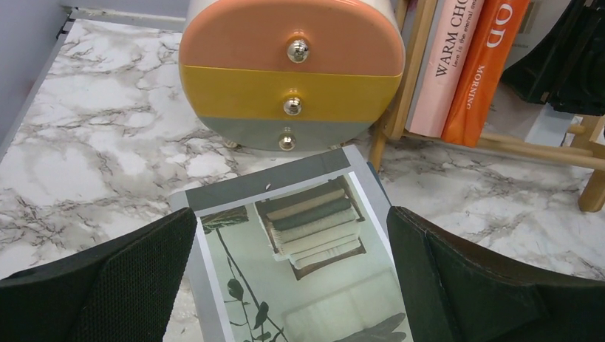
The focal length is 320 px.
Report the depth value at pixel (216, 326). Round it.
About 20 cm.
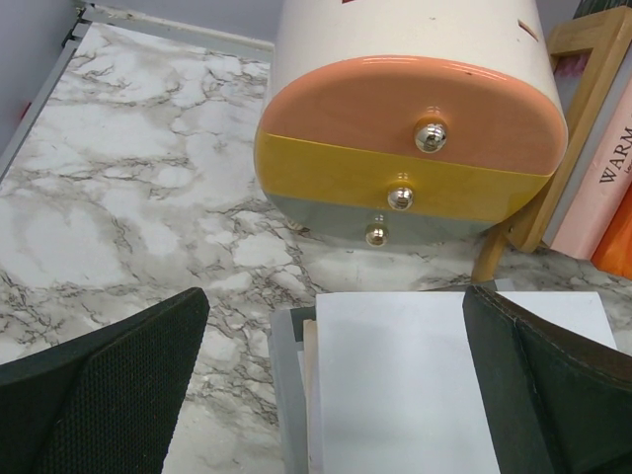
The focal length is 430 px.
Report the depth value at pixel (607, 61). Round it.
About 30 cm.
